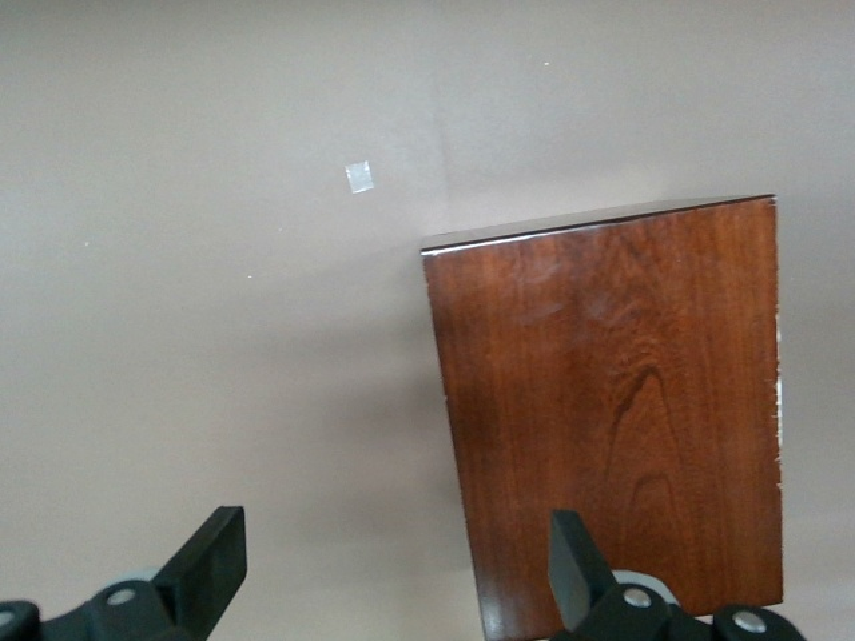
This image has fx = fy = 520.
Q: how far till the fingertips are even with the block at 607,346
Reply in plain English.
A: Close to 0.224 meters.
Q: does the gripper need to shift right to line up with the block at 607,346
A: Yes.
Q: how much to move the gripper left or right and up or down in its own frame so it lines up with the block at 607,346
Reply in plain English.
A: Move 0.140 meters right and 0.028 meters up.
